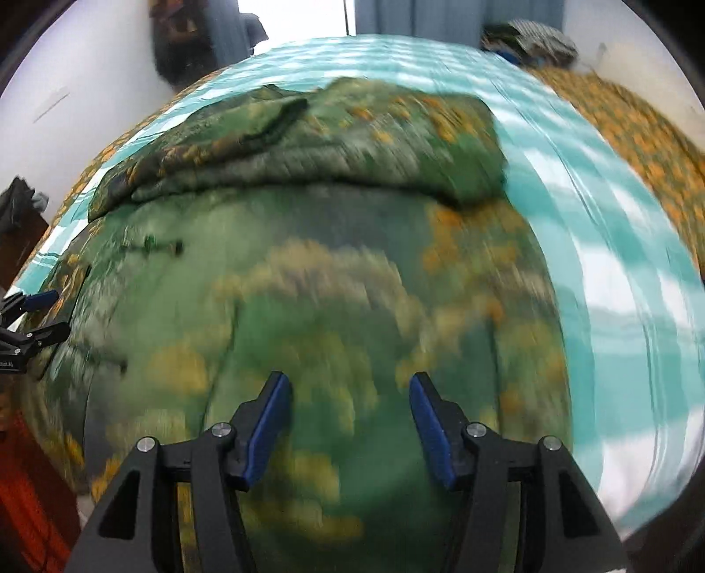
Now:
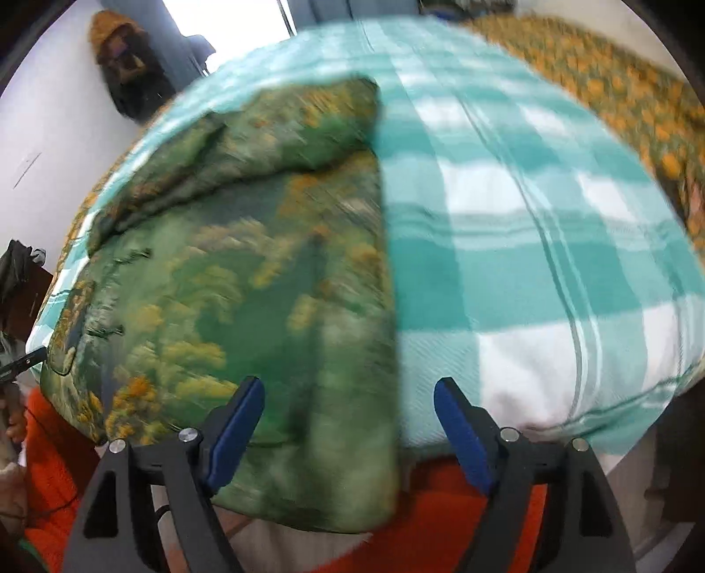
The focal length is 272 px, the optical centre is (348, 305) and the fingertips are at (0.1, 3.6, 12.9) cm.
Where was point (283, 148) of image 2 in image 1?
[419, 157]
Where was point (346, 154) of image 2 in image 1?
[489, 196]
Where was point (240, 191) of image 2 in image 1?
[346, 198]
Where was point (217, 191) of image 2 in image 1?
[305, 187]
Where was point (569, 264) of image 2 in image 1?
[659, 374]
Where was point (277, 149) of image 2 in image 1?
[410, 155]
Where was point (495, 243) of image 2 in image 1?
[617, 348]
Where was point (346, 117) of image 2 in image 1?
[487, 144]
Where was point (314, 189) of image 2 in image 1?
[461, 233]
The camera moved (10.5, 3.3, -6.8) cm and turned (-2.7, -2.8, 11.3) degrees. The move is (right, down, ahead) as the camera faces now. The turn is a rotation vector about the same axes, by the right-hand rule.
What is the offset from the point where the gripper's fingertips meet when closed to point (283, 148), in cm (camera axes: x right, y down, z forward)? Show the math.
Same point in image 1: (419, 157)
Lens distortion: too large to triangulate
Depth: about 24.8 cm
Right of the camera: about -6.9 cm
Down from the camera: about -16.7 cm
Offset = (right, down, depth) - fingertips = (-6.9, -16.7, 24.8) - (0.1, 3.6, 12.9) = (-7.0, -20.3, 11.9) cm
If I closed now, would that point be between the fingertips? no
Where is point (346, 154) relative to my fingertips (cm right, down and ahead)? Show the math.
Same point in image 1: (489, 196)
Lens distortion: too large to triangulate
Depth: about 23.9 cm
Right of the camera: about -0.2 cm
Down from the camera: about -15.0 cm
Offset = (right, down, depth) - fingertips = (-0.2, -15.0, 23.9) - (0.1, 3.6, 12.9) = (-0.3, -18.6, 11.0) cm
If I closed now, would that point be between the fingertips? no
